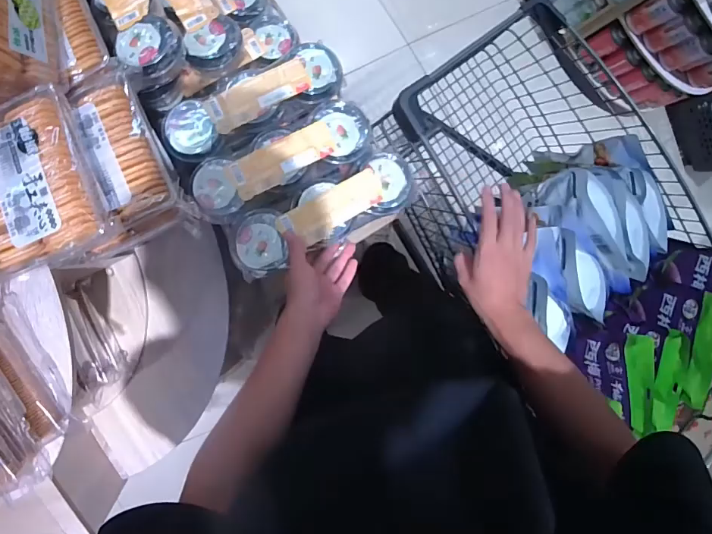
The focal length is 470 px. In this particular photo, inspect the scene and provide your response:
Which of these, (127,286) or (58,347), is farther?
(127,286)

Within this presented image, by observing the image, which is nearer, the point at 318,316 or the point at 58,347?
the point at 58,347

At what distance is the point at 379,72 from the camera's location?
1.36 metres

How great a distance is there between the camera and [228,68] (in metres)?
0.63

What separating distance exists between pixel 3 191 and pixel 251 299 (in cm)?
82.4

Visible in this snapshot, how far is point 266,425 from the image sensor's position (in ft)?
1.42

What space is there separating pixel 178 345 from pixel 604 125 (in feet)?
2.77

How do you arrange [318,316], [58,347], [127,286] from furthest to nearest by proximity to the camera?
1. [127,286]
2. [318,316]
3. [58,347]

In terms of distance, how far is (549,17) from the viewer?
0.65 meters

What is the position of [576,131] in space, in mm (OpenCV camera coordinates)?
(442, -239, 807)

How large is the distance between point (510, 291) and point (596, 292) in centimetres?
25.0

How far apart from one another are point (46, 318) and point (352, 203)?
16.01 inches

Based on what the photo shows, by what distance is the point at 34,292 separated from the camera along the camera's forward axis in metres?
0.39

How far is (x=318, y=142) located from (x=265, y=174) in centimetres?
8.3

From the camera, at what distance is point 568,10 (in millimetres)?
1245

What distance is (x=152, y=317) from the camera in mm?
738

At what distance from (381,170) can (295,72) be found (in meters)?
0.18

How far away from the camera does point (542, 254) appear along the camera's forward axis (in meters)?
0.69

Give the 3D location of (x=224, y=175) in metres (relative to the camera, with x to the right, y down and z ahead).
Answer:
(-0.173, -0.121, 0.591)

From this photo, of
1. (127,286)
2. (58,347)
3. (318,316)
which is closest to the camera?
(58,347)

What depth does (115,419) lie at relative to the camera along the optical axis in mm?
733

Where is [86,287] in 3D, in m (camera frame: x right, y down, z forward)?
(-0.430, 0.042, 0.665)
